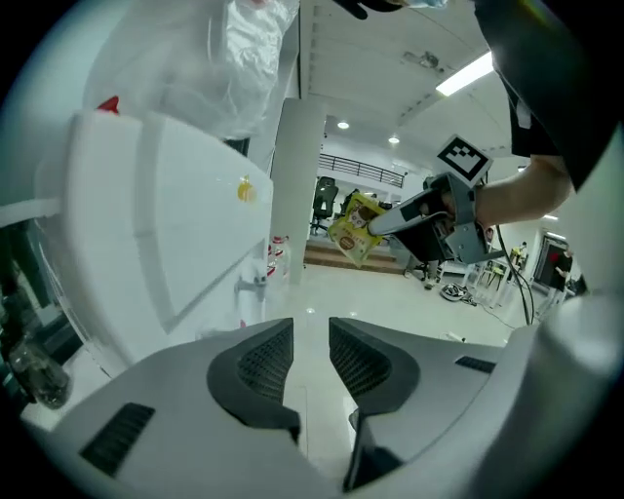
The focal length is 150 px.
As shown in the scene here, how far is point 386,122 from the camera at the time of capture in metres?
2.27

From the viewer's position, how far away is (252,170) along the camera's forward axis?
0.15 m

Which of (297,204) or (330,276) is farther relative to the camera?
(330,276)

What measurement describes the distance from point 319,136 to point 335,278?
1642mm

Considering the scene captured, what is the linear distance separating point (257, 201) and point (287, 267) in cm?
116.4

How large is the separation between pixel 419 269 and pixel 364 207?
3293 mm

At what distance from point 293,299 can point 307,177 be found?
1.15 m

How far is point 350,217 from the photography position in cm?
22.5

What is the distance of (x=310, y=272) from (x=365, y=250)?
176.6cm

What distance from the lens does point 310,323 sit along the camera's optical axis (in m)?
1.07

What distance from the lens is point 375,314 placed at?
129.1 centimetres

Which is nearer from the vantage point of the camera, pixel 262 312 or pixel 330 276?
pixel 262 312

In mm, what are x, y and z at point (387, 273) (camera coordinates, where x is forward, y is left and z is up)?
(2382, -1309, -434)

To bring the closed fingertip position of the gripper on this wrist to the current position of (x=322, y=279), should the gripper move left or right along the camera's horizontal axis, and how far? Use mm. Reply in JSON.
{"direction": "right", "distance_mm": 116}

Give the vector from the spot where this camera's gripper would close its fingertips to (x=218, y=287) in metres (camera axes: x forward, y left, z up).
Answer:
(0.066, 0.134, 0.001)

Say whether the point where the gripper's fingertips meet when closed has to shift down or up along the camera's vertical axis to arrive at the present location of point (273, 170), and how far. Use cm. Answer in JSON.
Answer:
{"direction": "up", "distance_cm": 78.8}

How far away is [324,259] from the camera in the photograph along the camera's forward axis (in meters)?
2.29

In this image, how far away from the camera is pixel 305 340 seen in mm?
893

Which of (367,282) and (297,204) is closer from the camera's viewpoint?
(297,204)

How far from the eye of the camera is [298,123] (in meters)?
1.14

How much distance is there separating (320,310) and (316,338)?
0.33m

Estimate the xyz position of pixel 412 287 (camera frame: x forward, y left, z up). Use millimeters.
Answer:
(2003, -1572, -604)

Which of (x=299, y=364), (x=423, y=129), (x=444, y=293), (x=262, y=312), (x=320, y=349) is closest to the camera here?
(x=262, y=312)

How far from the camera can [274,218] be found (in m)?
1.38

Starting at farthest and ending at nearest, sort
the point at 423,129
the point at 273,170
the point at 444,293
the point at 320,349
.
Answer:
the point at 423,129 → the point at 444,293 → the point at 273,170 → the point at 320,349

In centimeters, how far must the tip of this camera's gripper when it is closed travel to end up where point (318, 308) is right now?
124.9

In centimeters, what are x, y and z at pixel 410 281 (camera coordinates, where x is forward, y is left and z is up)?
(220.1, -167.6, -55.7)
